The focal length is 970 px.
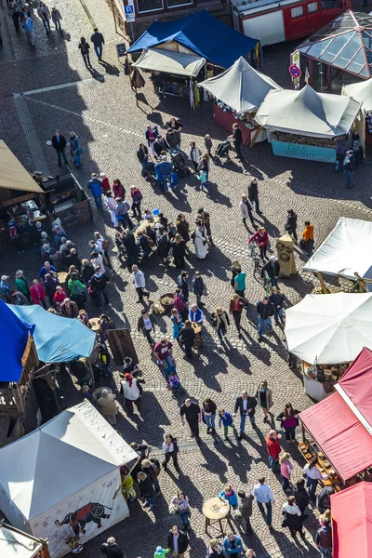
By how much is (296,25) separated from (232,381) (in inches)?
798

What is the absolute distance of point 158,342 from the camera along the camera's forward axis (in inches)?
1001

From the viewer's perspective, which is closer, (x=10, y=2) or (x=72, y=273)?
(x=72, y=273)

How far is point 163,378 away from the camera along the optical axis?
84.3 feet

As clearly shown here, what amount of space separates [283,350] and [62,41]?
75.1 feet

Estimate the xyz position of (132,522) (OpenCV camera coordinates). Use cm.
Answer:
(-121, 550, 2202)

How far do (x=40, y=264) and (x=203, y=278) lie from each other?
5323mm

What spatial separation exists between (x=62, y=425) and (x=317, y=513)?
6082 millimetres

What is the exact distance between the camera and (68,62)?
41875 mm

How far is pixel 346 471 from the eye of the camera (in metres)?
21.4

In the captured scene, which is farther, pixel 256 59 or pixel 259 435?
pixel 256 59

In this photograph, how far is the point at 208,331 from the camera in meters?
27.1

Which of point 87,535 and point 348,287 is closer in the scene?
point 87,535

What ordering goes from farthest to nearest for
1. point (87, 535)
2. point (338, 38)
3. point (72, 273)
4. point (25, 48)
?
point (25, 48) > point (338, 38) > point (72, 273) > point (87, 535)

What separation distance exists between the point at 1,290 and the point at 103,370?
4533 millimetres

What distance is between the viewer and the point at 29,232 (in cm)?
3100

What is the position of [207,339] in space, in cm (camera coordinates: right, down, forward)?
(60, 168, 2684)

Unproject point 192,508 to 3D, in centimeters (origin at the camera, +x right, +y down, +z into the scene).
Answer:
(16, 522, 2216)

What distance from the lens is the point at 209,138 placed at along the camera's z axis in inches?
1358

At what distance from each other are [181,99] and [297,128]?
23.1ft

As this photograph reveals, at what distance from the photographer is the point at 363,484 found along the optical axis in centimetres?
2011

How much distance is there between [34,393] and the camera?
24.8 m

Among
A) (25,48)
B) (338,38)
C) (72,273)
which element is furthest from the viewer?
(25,48)
